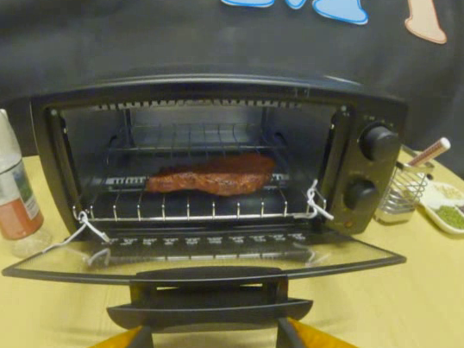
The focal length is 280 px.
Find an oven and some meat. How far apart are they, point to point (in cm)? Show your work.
Oven: at (345, 117), depth ≈ 22.0 cm
Meat: at (229, 176), depth ≈ 37.8 cm
Offset across the image ≈ 10.6 cm
Depth offset = 37.8 − 22.0 = 15.8 cm
Total distance = √(offset across the image² + depth offset²) = √(10.6² + 15.8²) = 19.0 cm
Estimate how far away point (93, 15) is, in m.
0.409
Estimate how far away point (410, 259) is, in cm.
29.2
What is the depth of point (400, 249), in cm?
31.0
